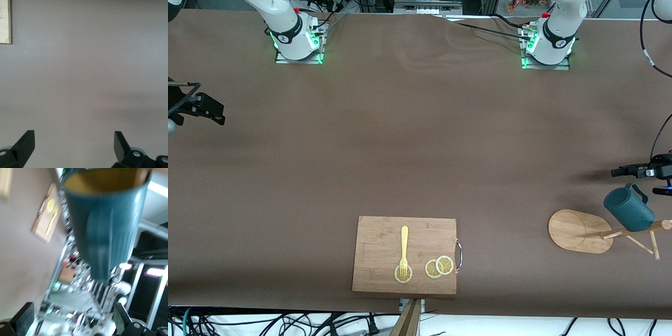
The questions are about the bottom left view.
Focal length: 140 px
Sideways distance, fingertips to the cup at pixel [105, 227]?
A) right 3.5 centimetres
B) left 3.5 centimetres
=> A
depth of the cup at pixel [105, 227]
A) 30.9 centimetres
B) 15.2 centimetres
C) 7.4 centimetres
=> B
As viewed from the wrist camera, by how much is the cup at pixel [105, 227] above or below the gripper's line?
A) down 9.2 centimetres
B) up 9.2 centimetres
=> B
